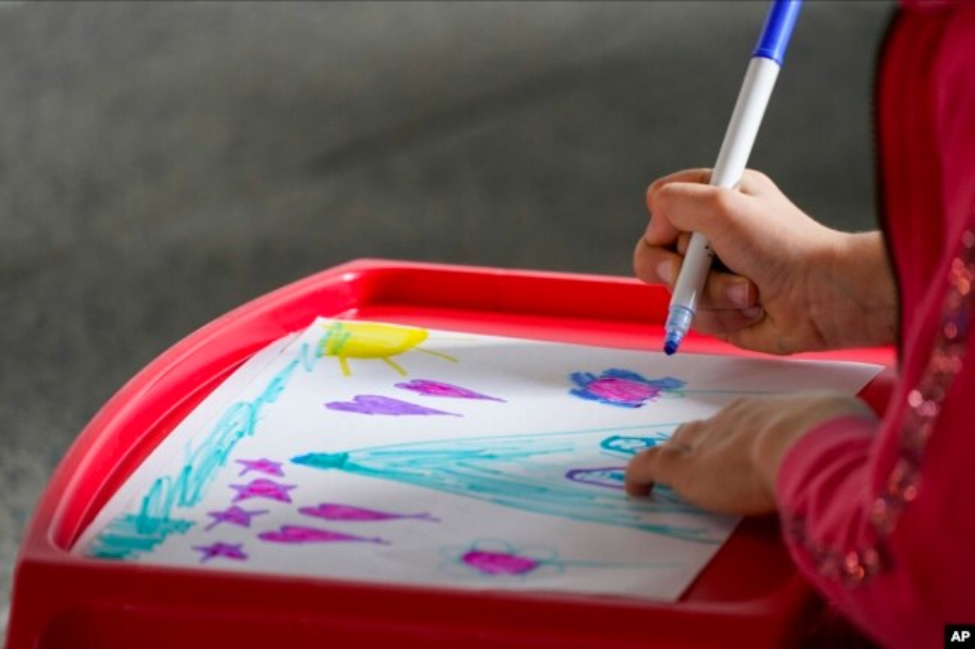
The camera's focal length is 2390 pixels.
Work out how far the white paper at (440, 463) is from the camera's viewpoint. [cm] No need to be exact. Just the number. 84
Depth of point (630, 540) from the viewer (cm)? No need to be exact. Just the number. 77
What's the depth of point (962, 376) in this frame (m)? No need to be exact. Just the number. 0.68
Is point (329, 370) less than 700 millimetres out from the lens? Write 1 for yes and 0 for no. 0
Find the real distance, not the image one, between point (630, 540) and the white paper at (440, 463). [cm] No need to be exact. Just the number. 9
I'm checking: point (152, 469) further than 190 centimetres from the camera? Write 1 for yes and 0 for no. 0
